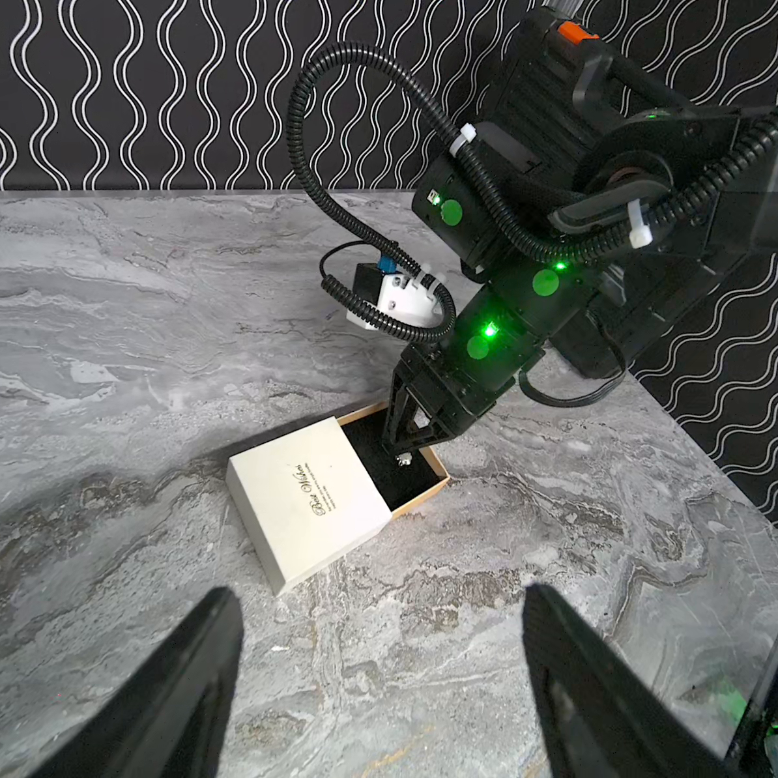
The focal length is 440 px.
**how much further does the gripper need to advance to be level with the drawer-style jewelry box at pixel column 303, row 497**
18.2 cm.

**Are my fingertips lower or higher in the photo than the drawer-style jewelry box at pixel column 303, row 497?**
Lower.

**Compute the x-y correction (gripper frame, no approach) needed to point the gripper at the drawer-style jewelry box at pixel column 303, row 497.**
5.9 cm left / 13.6 cm down.

